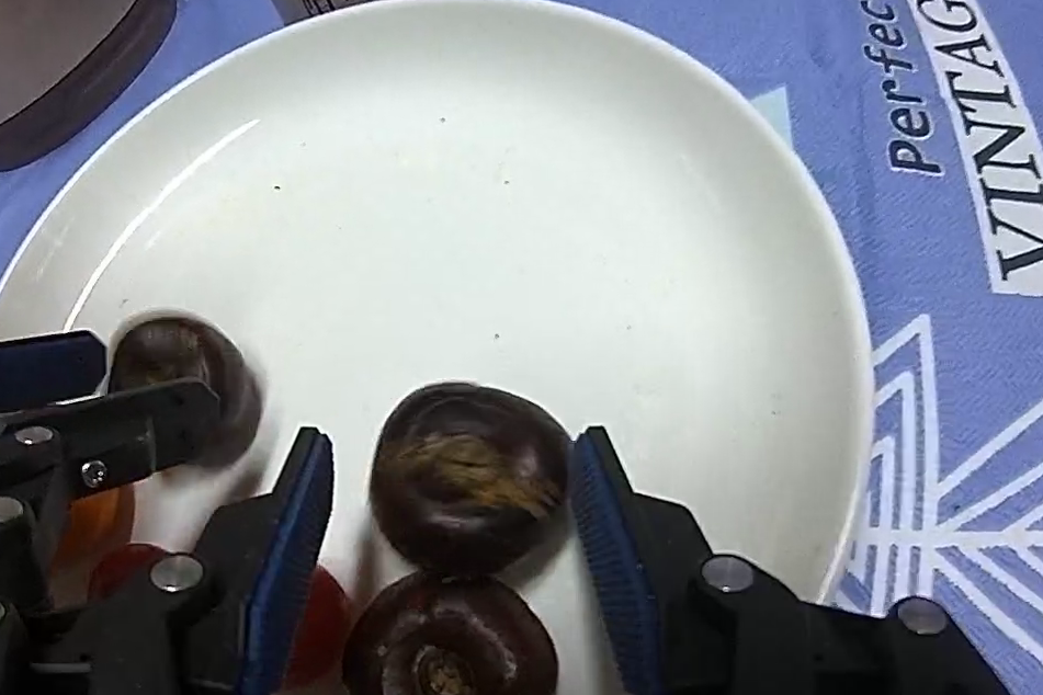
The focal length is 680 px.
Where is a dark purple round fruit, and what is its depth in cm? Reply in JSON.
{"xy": [468, 480], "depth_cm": 12.4}
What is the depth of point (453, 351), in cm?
17.8
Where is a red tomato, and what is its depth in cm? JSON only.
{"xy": [322, 629], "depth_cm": 13.0}
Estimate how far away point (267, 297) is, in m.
0.205
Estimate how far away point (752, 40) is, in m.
0.217
